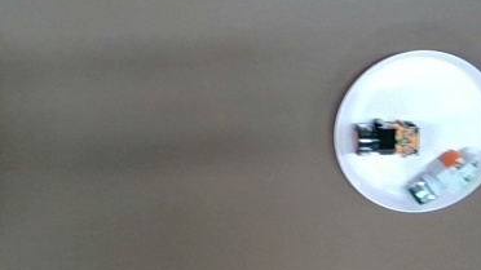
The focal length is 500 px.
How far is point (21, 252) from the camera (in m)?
0.599
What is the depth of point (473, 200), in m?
0.584
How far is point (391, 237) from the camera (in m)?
0.595
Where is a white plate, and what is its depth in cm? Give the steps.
Pixel: (436, 91)
Edge pixels: (418, 51), (418, 211)
Apparent span = 211 − 51 = 160 px
Actual span ≈ 18.2 cm
Depth = focal length × actual span / apparent span = 500 × 18.2 / 160 = 56.9 cm
